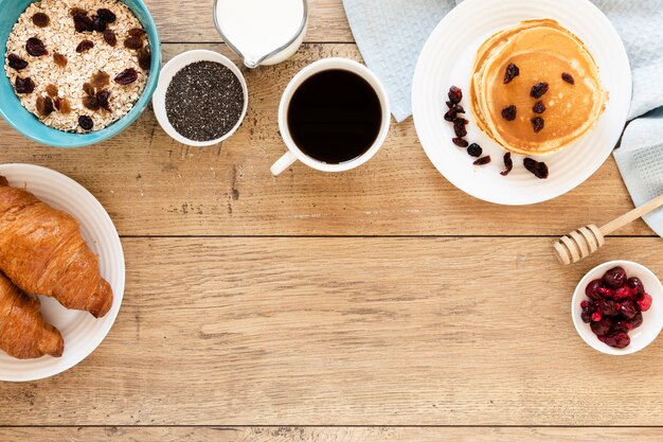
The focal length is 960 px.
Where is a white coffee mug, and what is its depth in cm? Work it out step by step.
Location: (284, 117)
Edges: (280, 174), (370, 70)
Size in pixels = sqrt((370 - 280)^2 + (174 - 70)^2) = 138 px
Real size ≈ 10.8 cm
Distance from the camera = focal length * real size / size in pixels = 960 * 10.8 / 138 = 75.1 cm
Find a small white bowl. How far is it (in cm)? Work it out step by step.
Location: (168, 78)
Edges: (168, 134), (216, 52)
Size in pixels = sqrt((216 - 168)^2 + (134 - 52)^2) = 95 px
Real size ≈ 7.7 cm
Distance from the camera = focal length * real size / size in pixels = 960 * 7.7 / 95 = 77.8 cm
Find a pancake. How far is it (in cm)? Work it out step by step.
Location: (534, 69)
Edges: (485, 41), (586, 133)
Size in pixels = sqrt((586 - 485)^2 + (133 - 41)^2) = 137 px
Real size ≈ 10.7 cm
Distance from the camera = focal length * real size / size in pixels = 960 * 10.7 / 137 = 75.0 cm
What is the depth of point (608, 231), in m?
0.804
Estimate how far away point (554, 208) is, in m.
0.823
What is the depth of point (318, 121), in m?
0.768
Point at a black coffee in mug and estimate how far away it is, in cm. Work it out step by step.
Location: (335, 116)
Edges: (294, 141), (375, 91)
Size in pixels = sqrt((375 - 294)^2 + (141 - 91)^2) = 95 px
Real size ≈ 7.6 cm
Distance from the camera = focal length * real size / size in pixels = 960 * 7.6 / 95 = 76.8 cm
